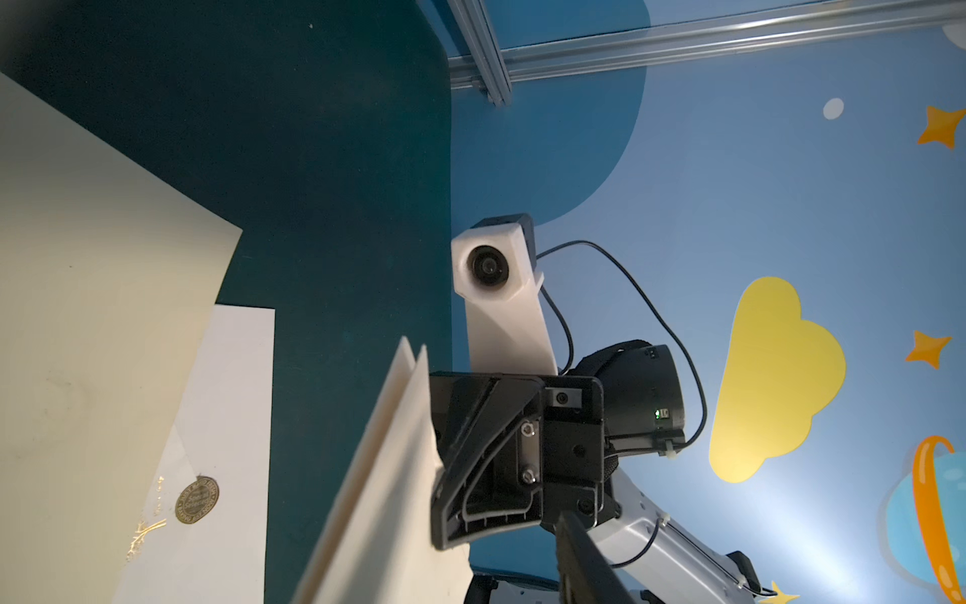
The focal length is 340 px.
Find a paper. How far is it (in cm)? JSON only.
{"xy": [115, 254], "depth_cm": 16.2}
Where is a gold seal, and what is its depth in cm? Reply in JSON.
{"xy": [199, 498], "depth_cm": 20.6}
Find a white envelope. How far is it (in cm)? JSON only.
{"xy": [203, 560], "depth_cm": 21.0}
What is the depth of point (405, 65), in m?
0.42
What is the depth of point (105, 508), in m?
0.16
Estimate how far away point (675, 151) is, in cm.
55.2
